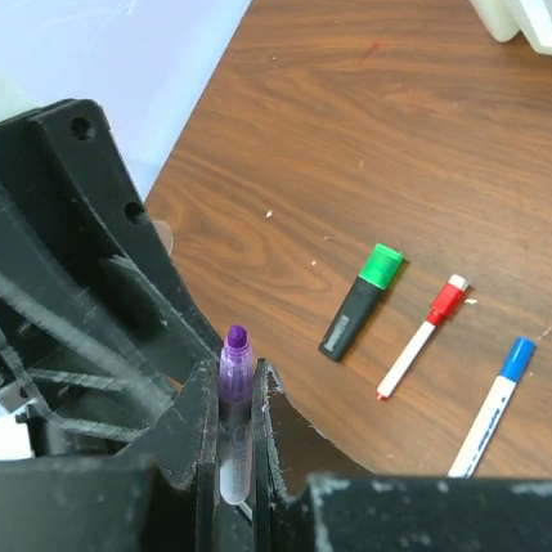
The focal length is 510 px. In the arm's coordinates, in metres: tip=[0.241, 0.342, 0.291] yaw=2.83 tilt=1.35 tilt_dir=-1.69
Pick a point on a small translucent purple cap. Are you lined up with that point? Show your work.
Small translucent purple cap: pixel (238, 337)
Spot straight below the gripper: (497, 458)
Gap right in the image ~ 0.019 m (measured parallel to the ground, though from here the point appears left of the landing spot)
Gap up in the image ~ 0.001 m
Image right, in the arm's axes = (cos(yaw), sin(yaw)) = (cos(2.83), sin(2.83)) = (-0.952, 0.307)
Image up, in the arm's axes = (-sin(yaw), cos(yaw)) = (-0.307, -0.952)
Move = gap right * image right + gap up * image up = 0.019 * (-0.952, 0.307) + 0.001 * (-0.307, -0.952) = (-0.018, 0.005) m
Target = tip + move = (0.241, 0.342) + (-0.018, 0.005) = (0.223, 0.347) m
Distance to move = sqrt((-0.018)**2 + 0.005**2) = 0.019 m
Lined up (within 0.02 m)? 0.019 < 0.02, so yes
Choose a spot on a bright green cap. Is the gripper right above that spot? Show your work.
Bright green cap: pixel (378, 272)
Spot straight below the gripper: (497, 458)
Gap right in the image ~ -0.058 m
Gap up in the image ~ 0.151 m
Image right, in the arm's axes = (cos(yaw), sin(yaw)) = (cos(2.83), sin(2.83)) = (-0.952, 0.307)
Image up, in the arm's axes = (-sin(yaw), cos(yaw)) = (-0.307, -0.952)
Move = gap right * image right + gap up * image up = -0.058 * (-0.952, 0.307) + 0.151 * (-0.307, -0.952) = (0.009, -0.162) m
Target = tip + move = (0.241, 0.342) + (0.009, -0.162) = (0.250, 0.180) m
Distance to move = sqrt(0.009**2 + (-0.162)**2) = 0.162 m
Lined up (within 0.02 m)? 0.162 >= 0.02, so no
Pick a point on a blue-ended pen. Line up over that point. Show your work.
Blue-ended pen: pixel (516, 363)
Spot straight below the gripper: (497, 458)
Gap right in the image ~ 0.026 m
Gap up in the image ~ 0.059 m
Image right, in the arm's axes = (cos(yaw), sin(yaw)) = (cos(2.83), sin(2.83)) = (-0.952, 0.307)
Image up, in the arm's axes = (-sin(yaw), cos(yaw)) = (-0.307, -0.952)
Move = gap right * image right + gap up * image up = 0.026 * (-0.952, 0.307) + 0.059 * (-0.307, -0.952) = (-0.043, -0.048) m
Target = tip + move = (0.241, 0.342) + (-0.043, -0.048) = (0.198, 0.294) m
Distance to move = sqrt((-0.043)**2 + (-0.048)**2) = 0.064 m
Lined up before the move (within 0.02 m)? 0.064 >= 0.02, so no
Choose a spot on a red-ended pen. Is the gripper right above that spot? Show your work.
Red-ended pen: pixel (456, 286)
Spot straight below the gripper: (497, 458)
Gap right in the image ~ -0.002 m
Gap up in the image ~ 0.123 m
Image right, in the arm's axes = (cos(yaw), sin(yaw)) = (cos(2.83), sin(2.83)) = (-0.952, 0.307)
Image up, in the arm's axes = (-sin(yaw), cos(yaw)) = (-0.307, -0.952)
Move = gap right * image right + gap up * image up = -0.002 * (-0.952, 0.307) + 0.123 * (-0.307, -0.952) = (-0.036, -0.118) m
Target = tip + move = (0.241, 0.342) + (-0.036, -0.118) = (0.205, 0.224) m
Distance to move = sqrt((-0.036)**2 + (-0.118)**2) = 0.123 m
Lined up (within 0.02 m)? 0.123 >= 0.02, so no
